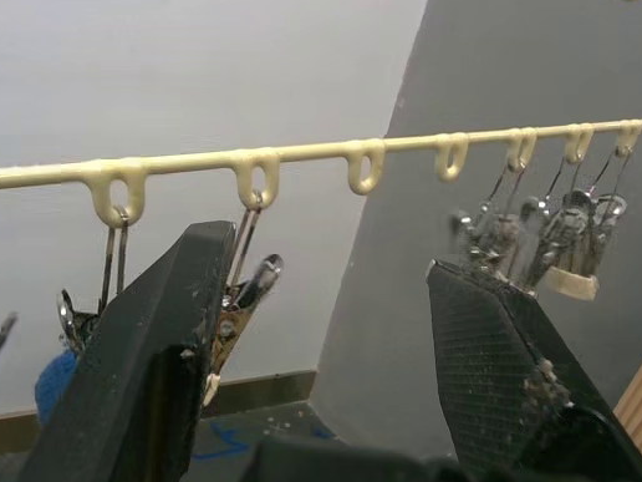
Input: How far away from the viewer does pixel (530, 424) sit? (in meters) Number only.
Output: 0.068
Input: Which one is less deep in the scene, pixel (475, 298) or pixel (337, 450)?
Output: pixel (337, 450)
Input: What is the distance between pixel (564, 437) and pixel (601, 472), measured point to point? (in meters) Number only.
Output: 0.006
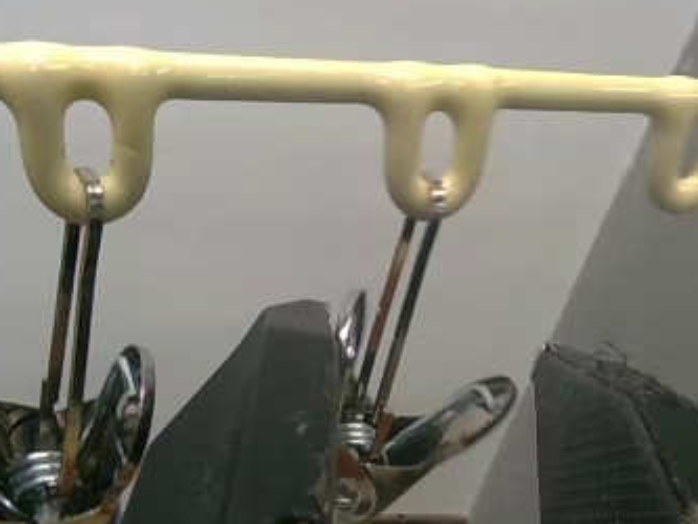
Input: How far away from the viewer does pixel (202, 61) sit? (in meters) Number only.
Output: 0.122
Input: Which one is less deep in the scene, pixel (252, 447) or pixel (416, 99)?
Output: pixel (252, 447)
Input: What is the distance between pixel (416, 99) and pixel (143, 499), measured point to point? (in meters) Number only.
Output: 0.078
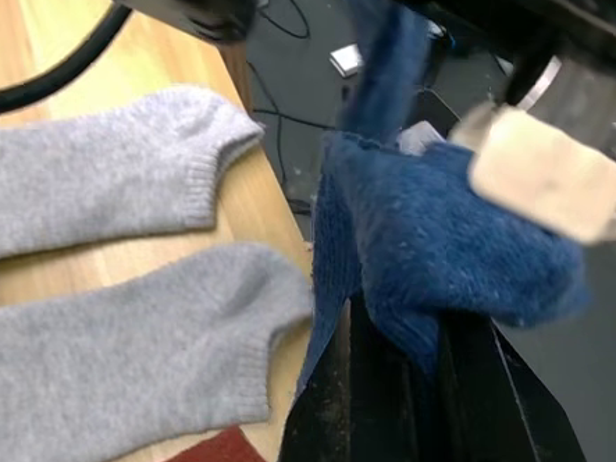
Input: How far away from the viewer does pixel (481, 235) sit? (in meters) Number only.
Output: 0.071
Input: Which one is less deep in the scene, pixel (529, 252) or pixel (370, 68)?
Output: pixel (529, 252)
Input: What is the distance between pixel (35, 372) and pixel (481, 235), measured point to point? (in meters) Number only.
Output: 0.238
